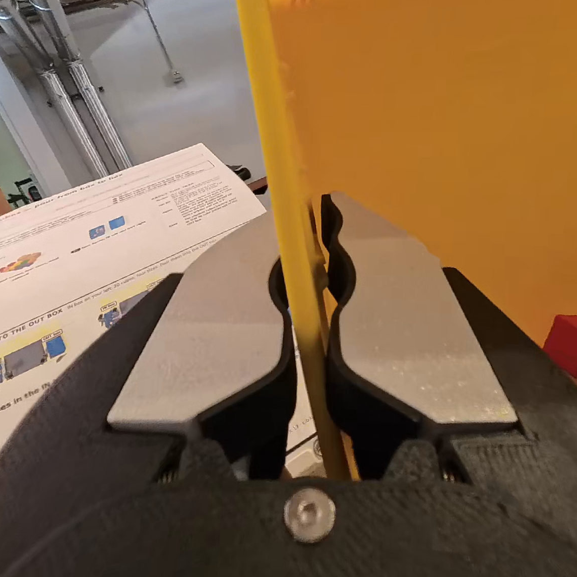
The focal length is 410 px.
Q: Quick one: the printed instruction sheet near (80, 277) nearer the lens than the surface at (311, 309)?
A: no
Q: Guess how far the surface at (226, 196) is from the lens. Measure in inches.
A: Around 16.4in.
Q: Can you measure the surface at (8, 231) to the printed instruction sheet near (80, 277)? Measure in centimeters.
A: The distance is about 16.8cm.
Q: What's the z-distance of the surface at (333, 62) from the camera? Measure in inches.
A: Depth: 5.9in.
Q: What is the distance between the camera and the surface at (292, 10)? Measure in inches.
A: Maybe 5.6in.
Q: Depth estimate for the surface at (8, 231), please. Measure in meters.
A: That's 0.472m.
